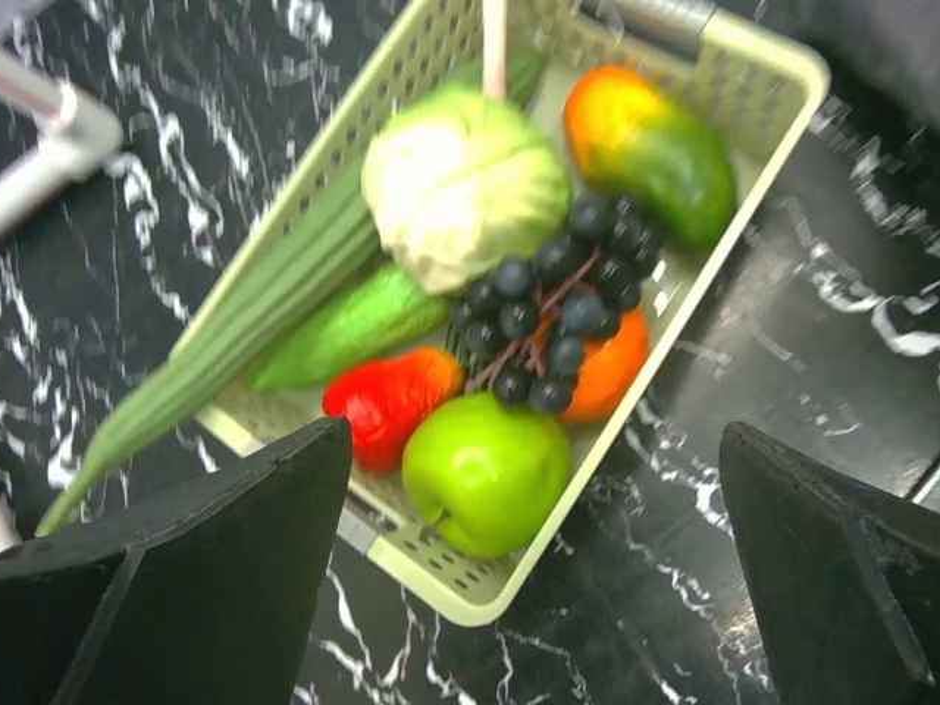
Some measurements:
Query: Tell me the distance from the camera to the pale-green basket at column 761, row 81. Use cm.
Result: 30.1
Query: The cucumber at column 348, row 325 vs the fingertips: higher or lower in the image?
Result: higher
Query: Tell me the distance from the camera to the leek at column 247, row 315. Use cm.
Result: 30.6
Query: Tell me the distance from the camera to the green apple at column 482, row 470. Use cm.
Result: 28.0
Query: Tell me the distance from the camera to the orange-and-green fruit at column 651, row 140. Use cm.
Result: 32.0
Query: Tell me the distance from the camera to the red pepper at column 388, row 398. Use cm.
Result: 32.5
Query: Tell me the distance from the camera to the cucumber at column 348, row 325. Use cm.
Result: 34.2
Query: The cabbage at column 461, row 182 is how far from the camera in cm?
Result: 26.3
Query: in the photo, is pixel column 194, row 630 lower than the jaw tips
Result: yes
